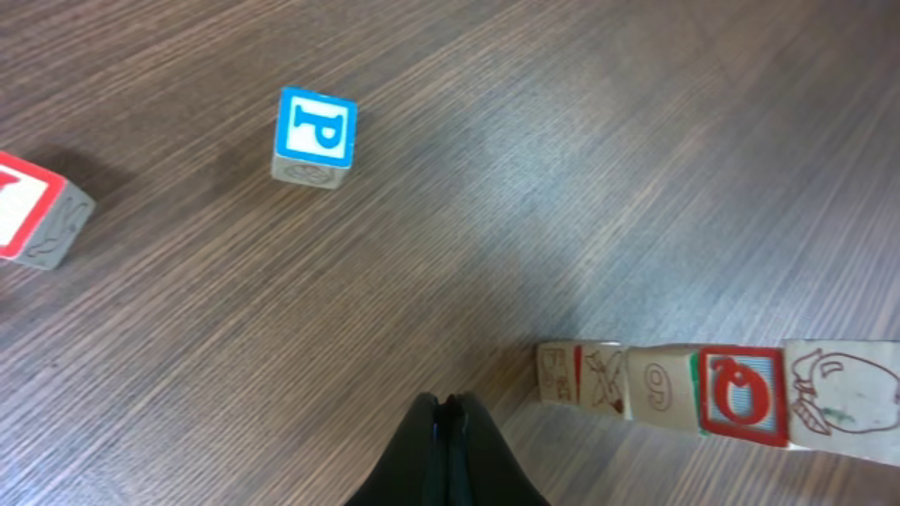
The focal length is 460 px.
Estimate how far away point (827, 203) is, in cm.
38.0
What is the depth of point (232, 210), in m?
0.19
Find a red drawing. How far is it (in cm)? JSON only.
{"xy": [838, 405], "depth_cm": 12.2}
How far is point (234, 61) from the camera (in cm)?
20.3
